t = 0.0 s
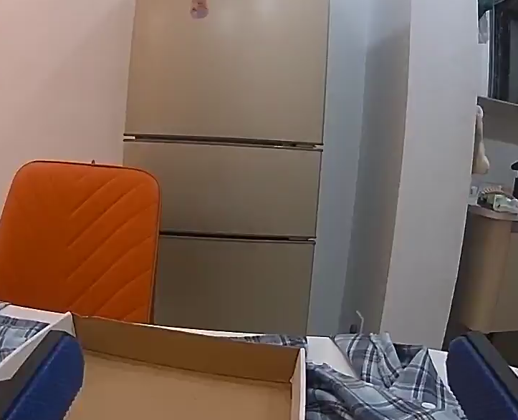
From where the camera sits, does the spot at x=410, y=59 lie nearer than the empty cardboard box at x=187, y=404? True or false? false
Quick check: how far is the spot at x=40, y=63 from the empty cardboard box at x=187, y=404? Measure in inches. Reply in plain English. Straight-line distance, the spot at x=40, y=63 to the empty cardboard box at x=187, y=404: 63.0 inches.
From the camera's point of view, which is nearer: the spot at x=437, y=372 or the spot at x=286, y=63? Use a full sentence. Of the two, the spot at x=437, y=372 and the spot at x=286, y=63, the one nearest the camera is the spot at x=437, y=372.
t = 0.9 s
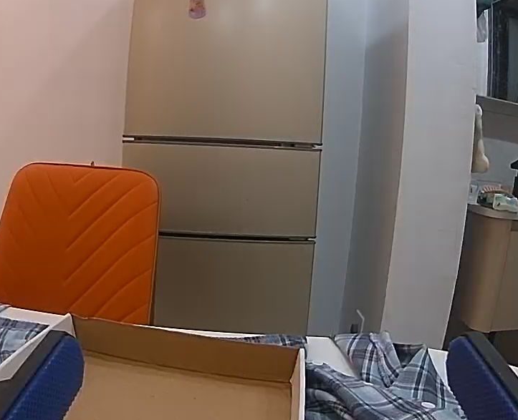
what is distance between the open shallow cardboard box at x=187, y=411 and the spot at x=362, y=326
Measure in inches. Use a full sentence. The segment joining the open shallow cardboard box at x=187, y=411 and the spot at x=362, y=326 has a length of 46.8 inches.
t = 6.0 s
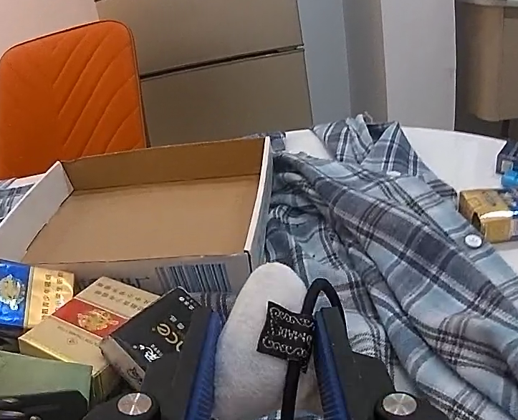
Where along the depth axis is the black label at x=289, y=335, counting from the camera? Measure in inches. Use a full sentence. The range from the camera to the black label at x=289, y=335 is 4.2 inches.
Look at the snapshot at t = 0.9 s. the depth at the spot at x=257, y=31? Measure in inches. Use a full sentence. The distance from the camera to the spot at x=257, y=31 is 41.8 inches.
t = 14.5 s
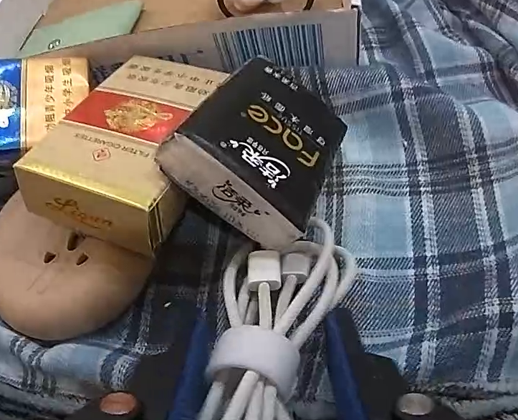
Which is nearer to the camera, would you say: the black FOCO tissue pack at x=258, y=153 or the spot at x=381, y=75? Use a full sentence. In this photo, of the black FOCO tissue pack at x=258, y=153 and the spot at x=381, y=75, the one closer to the camera is the black FOCO tissue pack at x=258, y=153.
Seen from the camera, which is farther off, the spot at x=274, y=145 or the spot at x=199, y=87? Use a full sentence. From the camera's viewpoint, the farther of the spot at x=274, y=145 and the spot at x=199, y=87 is the spot at x=199, y=87.
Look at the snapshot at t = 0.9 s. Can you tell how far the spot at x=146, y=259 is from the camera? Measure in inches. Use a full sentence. The camera sees the spot at x=146, y=259 at a depth of 26.5 inches.
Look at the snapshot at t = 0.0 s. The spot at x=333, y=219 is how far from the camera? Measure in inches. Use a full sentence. Along the camera's viewing axis, the spot at x=333, y=219 is 66.0 inches out.
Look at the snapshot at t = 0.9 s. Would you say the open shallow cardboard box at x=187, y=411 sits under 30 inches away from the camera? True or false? true
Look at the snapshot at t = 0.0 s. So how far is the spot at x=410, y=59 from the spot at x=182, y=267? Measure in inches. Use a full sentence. Measured in 3D, the distance from the spot at x=410, y=59 to the spot at x=182, y=267 is 34.1 inches.
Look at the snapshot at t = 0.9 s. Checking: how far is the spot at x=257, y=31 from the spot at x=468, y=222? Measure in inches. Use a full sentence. The distance of the spot at x=257, y=31 from the spot at x=468, y=222 is about 35.4 inches.
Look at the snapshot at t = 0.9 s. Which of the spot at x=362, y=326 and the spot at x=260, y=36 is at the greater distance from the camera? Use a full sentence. Measured from the camera, the farther of the spot at x=362, y=326 and the spot at x=260, y=36 is the spot at x=362, y=326.
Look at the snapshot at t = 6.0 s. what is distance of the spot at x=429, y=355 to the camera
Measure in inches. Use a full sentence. The spot at x=429, y=355 is at a depth of 8.4 inches.
